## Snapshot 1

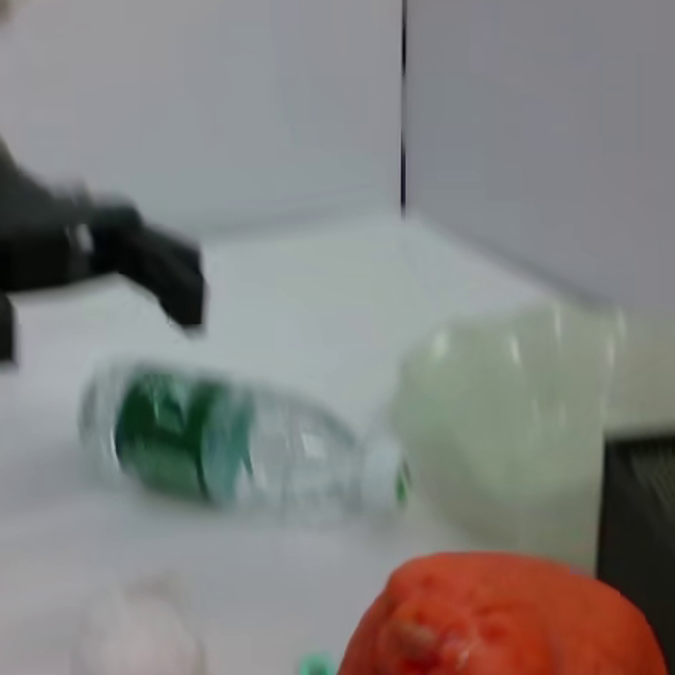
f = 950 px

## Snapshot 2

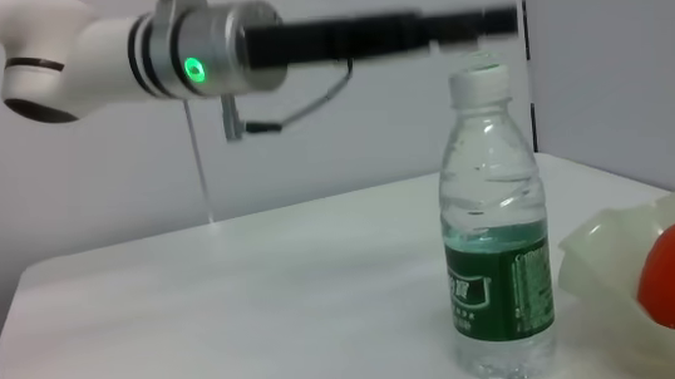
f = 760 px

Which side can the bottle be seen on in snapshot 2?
Right.
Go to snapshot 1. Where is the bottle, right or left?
Left.
